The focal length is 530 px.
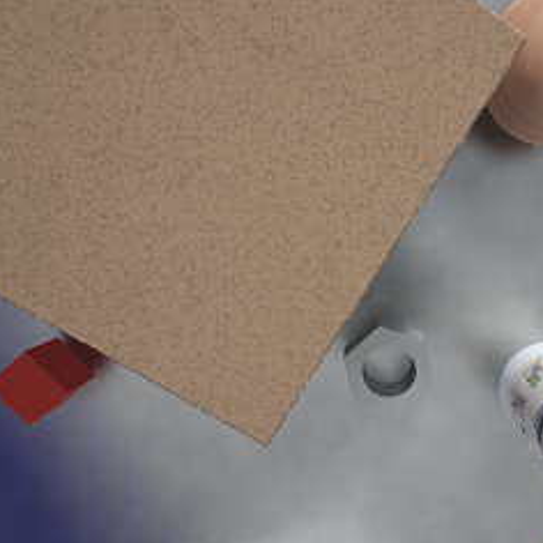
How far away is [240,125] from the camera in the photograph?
161 millimetres

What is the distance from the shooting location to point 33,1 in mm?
168

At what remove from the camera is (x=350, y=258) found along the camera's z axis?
0.521 ft

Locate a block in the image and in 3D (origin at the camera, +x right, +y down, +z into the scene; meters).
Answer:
(40, 380), at (-0.098, 0.053, 0.257)

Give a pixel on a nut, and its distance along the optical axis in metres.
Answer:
[399, 389], 0.239 metres

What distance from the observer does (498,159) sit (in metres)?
0.233

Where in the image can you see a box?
(162, 77)

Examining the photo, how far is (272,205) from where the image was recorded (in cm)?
16.2
